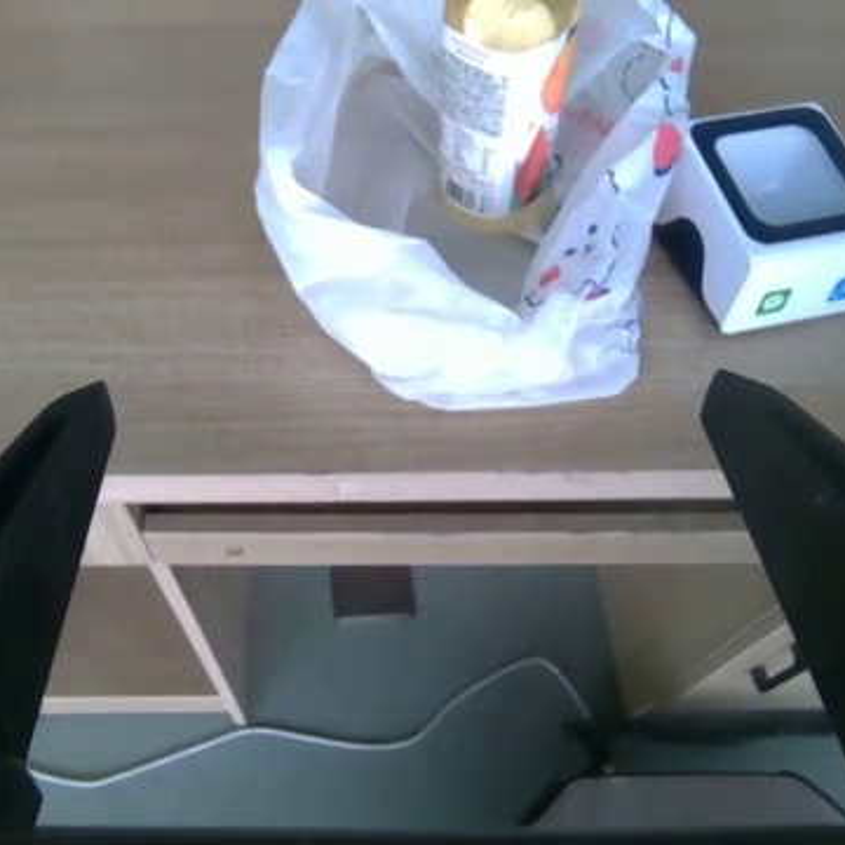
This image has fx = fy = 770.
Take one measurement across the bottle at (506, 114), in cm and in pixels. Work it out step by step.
Physical size ≈ 6.2 cm
Endpoints: (439, 111), (557, 117)
Size in pixels = sqrt((557 - 439)^2 + (117 - 111)^2) = 118 px
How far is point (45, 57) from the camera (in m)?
0.56
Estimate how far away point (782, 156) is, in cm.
41.4
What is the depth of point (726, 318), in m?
0.41
